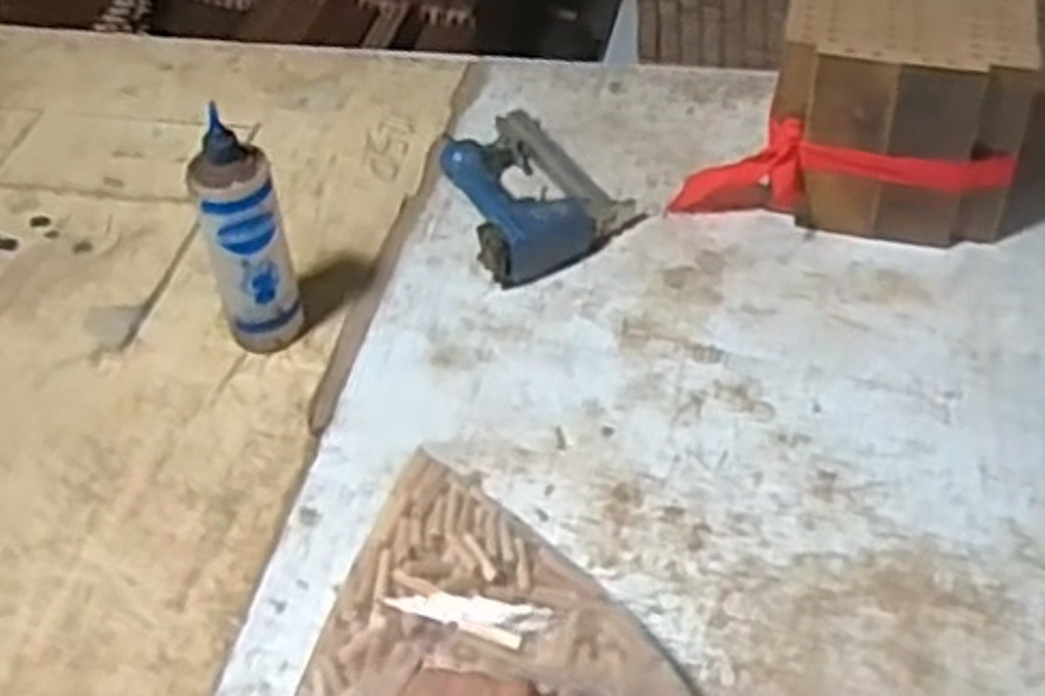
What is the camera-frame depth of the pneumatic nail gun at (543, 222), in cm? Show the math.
Edges: (491, 276), (637, 203)
True size across the view ≈ 15.0 cm
Apparent size = √((637 − 491)² + (276 − 203)²) = 163 px
Focal length ≈ 1220 px
Distance = focal length × true size / apparent size = 1220 × 15.0 / 163 = 112.3 cm
